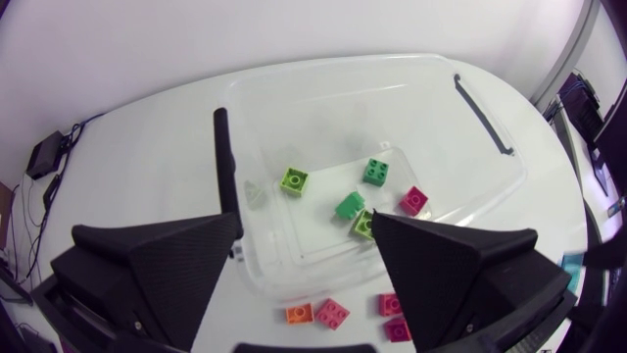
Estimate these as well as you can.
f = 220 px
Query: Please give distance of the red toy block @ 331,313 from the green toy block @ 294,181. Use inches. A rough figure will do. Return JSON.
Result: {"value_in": 7}
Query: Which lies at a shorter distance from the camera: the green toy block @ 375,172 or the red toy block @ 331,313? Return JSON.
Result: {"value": "red toy block"}
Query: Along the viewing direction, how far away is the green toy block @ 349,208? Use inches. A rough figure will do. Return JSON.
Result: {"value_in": 11}
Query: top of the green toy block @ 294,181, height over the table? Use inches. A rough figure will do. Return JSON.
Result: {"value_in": 1}
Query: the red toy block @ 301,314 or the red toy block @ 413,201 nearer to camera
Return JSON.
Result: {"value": "red toy block @ 301,314"}
